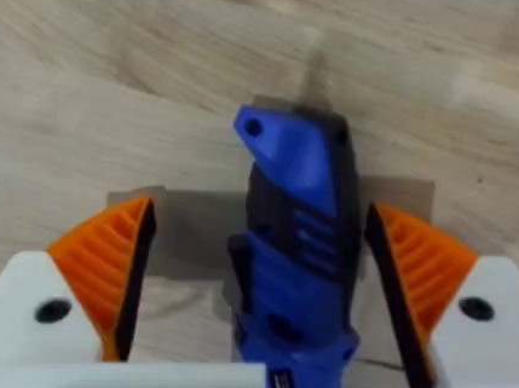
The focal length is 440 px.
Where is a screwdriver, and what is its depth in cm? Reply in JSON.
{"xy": [290, 215], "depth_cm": 19.3}
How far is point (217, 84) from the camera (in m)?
0.192
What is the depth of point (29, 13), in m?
0.186
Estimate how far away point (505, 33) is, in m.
0.181
